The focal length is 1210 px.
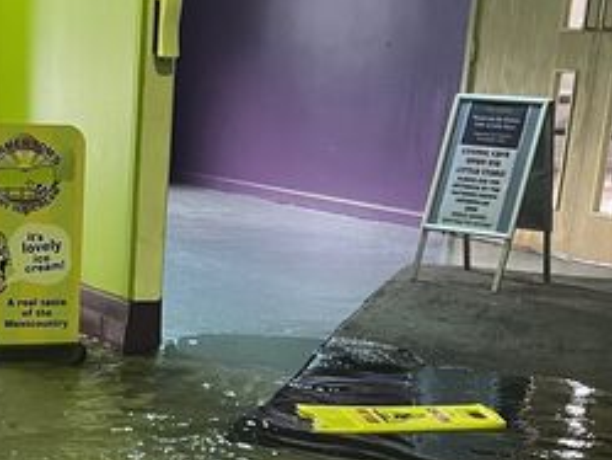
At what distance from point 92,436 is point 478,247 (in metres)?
4.00

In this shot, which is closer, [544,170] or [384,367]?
[384,367]

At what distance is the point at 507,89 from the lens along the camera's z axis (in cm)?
709

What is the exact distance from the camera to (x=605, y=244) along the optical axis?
6.67 m

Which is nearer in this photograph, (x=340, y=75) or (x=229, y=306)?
(x=229, y=306)

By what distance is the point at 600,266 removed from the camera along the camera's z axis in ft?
21.7

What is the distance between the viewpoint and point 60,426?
3298 millimetres

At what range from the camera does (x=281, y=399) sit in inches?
145

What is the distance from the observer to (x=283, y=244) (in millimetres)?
6789

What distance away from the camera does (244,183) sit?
8776 millimetres

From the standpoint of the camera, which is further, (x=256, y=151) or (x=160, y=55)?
(x=256, y=151)

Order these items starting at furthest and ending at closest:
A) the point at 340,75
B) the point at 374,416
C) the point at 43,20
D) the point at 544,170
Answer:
the point at 340,75 → the point at 544,170 → the point at 43,20 → the point at 374,416

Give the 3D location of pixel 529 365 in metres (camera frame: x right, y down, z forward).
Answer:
(0.75, 0.47, 4.37)

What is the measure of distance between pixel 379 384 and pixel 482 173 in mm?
1976

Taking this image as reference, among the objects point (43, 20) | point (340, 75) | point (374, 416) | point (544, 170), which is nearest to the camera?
point (374, 416)

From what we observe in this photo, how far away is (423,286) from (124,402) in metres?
2.36

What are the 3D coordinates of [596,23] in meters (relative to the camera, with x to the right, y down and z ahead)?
(1.42, -1.02, 6.66)

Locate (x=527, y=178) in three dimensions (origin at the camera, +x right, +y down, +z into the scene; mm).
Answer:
(930, -211, 5579)

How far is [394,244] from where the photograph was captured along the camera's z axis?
7.02m

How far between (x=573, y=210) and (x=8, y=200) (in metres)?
3.77

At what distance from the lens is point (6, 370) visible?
12.6 ft

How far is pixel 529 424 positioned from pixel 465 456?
41 centimetres

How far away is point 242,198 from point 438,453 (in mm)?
5404
